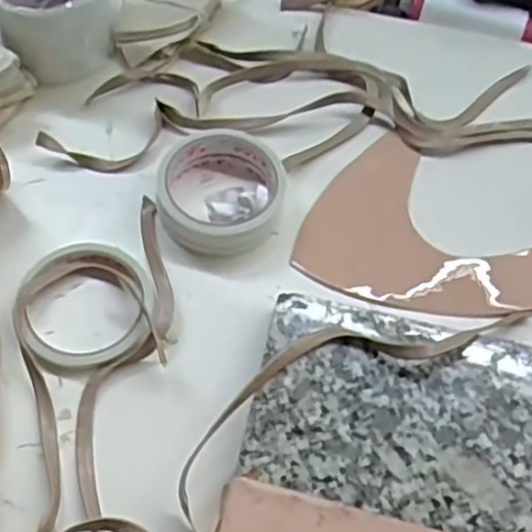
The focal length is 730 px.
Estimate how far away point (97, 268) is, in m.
0.48
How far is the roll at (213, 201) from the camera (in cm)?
51.6
